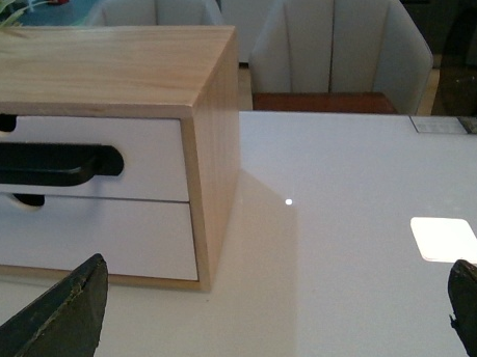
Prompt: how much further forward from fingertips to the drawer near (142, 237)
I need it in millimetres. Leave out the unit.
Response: 241

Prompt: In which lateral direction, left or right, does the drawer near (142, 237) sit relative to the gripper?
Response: left

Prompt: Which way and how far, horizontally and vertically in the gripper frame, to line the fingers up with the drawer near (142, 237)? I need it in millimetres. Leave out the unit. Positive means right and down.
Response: -105, 178

